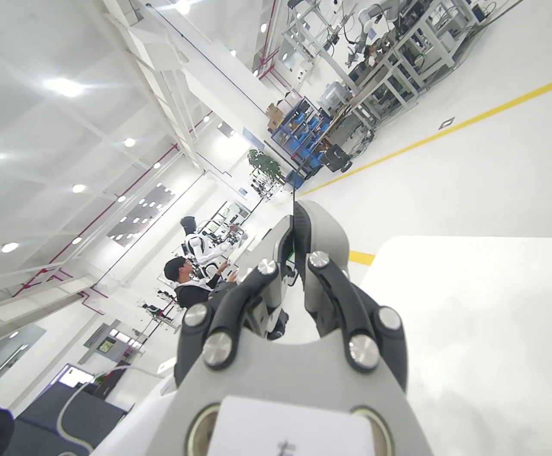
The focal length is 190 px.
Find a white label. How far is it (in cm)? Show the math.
Location: (250, 426)
Edge pixels: (215, 426), (370, 426)
Apparent size = 370 - 215 = 155 px
Physical size: about 3.5 cm
Depth = focal length * physical size / apparent size = 190 * 3.5 / 155 = 4.3 cm
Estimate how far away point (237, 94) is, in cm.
413.0
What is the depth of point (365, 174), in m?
2.744
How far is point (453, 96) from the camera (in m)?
2.211
